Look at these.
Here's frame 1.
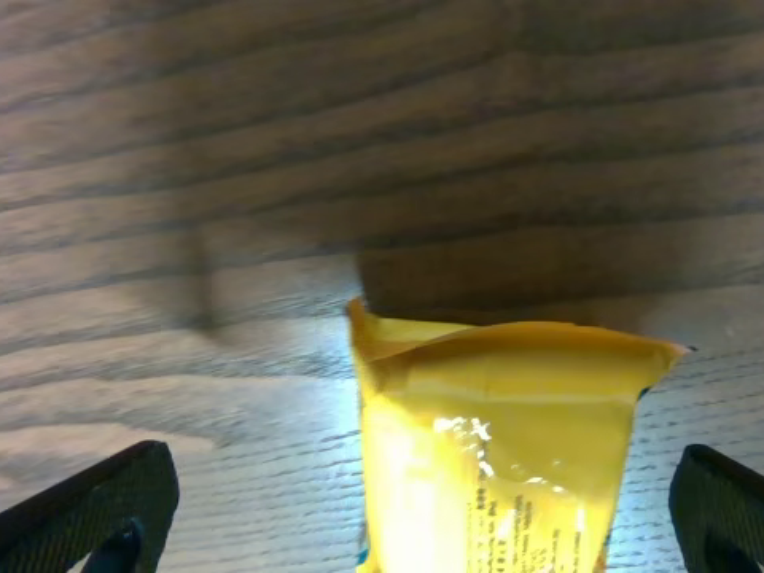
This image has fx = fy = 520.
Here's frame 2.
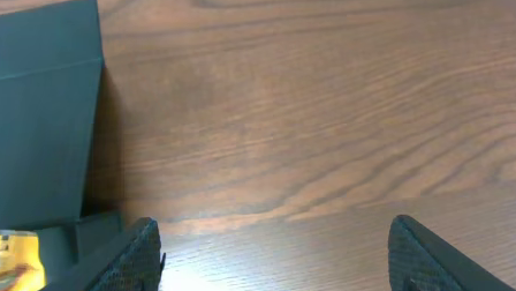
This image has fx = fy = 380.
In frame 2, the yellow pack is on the left.
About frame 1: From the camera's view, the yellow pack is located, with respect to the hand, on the right.
